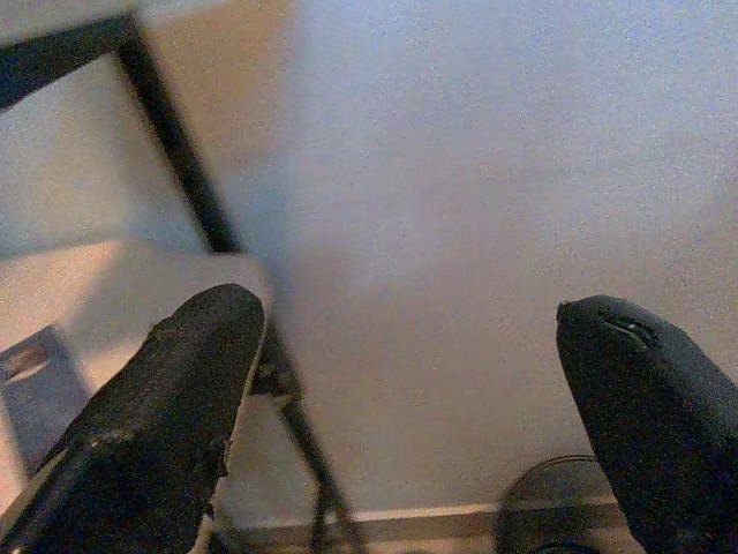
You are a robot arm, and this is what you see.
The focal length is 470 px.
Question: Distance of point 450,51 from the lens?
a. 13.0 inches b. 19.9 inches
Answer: a.

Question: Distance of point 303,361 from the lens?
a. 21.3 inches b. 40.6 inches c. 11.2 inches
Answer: a.

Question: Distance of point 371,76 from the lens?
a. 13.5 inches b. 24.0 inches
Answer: a.

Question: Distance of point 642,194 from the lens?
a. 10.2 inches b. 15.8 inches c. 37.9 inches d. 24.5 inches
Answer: b.

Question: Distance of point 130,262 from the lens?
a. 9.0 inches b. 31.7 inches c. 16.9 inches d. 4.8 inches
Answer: c.

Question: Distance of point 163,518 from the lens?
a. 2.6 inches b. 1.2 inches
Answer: a.

